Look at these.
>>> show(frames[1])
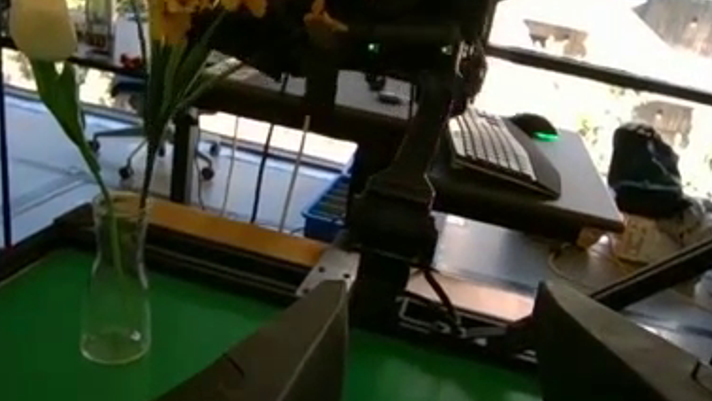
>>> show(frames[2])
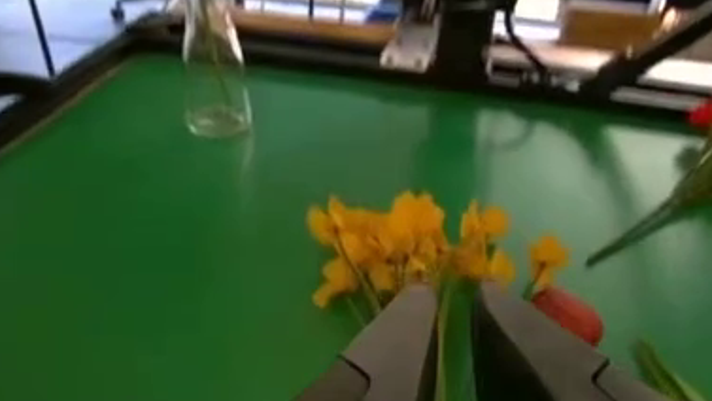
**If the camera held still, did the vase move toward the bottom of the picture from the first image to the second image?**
No.

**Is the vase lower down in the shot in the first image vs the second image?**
Yes.

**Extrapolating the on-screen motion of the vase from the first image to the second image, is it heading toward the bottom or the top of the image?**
The top.

